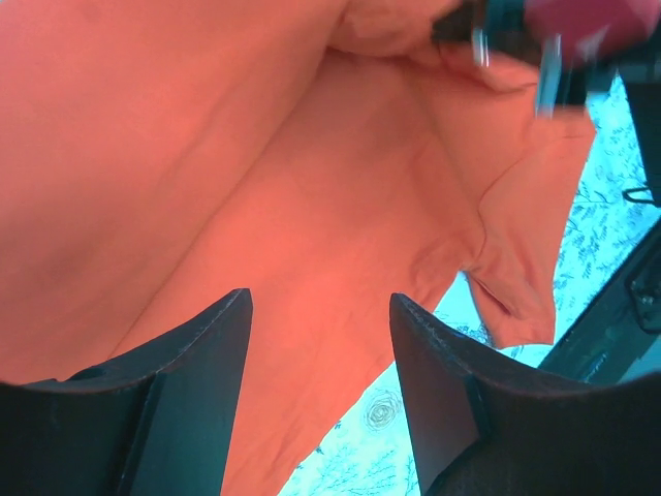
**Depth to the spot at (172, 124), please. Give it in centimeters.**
Close to 21.4 centimeters.

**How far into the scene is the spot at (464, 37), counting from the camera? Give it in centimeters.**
Approximately 20.6 centimeters.

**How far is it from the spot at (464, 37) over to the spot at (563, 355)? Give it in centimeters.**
About 34.8 centimeters, straight-line.

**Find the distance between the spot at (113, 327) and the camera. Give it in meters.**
About 0.218 meters.

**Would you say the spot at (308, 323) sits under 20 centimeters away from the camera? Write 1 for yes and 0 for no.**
0

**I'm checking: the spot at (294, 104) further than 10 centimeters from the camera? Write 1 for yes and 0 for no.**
1

